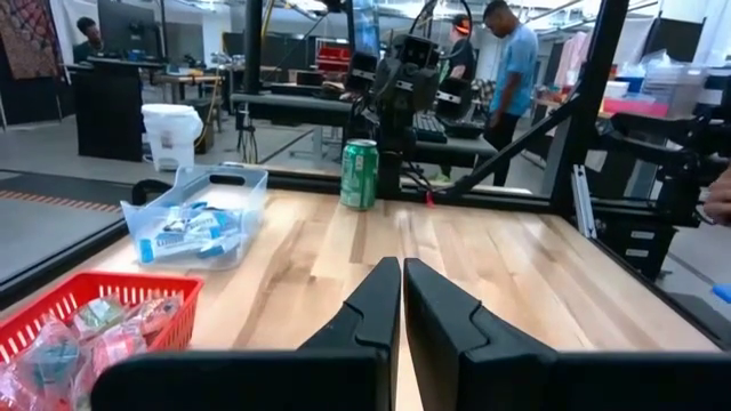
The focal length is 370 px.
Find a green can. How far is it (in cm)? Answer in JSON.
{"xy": [360, 172], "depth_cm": 64.4}
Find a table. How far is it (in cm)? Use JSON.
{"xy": [457, 257], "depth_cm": 50.3}
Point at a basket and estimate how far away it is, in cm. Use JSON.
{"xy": [93, 325], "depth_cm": 27.1}
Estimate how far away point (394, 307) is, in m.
0.073
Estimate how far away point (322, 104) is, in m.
1.021
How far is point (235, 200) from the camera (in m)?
0.604
